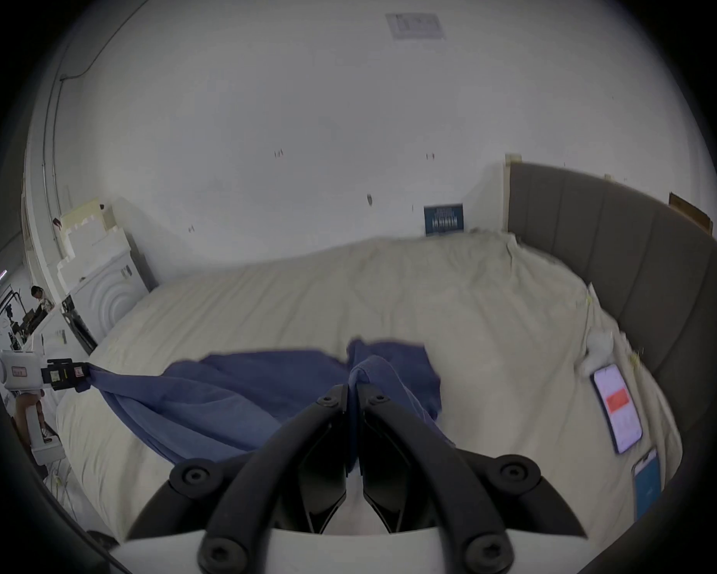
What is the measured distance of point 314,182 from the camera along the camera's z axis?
0.840 m

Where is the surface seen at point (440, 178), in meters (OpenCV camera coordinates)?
(0.337, -0.448, 0.795)

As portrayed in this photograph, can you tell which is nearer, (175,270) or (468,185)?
(468,185)

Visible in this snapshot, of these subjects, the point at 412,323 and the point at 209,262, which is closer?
the point at 412,323

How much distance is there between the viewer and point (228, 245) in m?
1.008

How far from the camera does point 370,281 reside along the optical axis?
61.3cm

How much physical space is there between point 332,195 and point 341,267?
35.2 cm

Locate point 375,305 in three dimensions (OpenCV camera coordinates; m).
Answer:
(0.039, 0.044, 0.511)

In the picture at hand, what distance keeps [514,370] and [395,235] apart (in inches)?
29.70

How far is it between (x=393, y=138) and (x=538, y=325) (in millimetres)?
798

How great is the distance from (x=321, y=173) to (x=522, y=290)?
2.694ft

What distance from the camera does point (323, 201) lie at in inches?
34.72

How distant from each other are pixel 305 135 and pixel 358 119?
0.224 metres

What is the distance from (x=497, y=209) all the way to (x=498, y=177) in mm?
149

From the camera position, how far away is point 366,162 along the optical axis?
78.8 centimetres

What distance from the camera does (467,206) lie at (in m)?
0.842

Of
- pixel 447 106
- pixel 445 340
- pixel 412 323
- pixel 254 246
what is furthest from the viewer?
pixel 254 246

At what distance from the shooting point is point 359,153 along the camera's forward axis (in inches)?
30.37

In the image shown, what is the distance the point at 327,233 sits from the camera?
954 mm

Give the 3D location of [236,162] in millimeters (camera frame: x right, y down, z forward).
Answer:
(-551, -565, 791)

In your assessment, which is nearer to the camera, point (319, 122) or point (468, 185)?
point (319, 122)

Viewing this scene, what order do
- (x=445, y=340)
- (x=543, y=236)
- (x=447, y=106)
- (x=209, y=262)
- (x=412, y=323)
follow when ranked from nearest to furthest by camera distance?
1. (x=445, y=340)
2. (x=412, y=323)
3. (x=543, y=236)
4. (x=447, y=106)
5. (x=209, y=262)

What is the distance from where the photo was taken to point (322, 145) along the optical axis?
759 mm
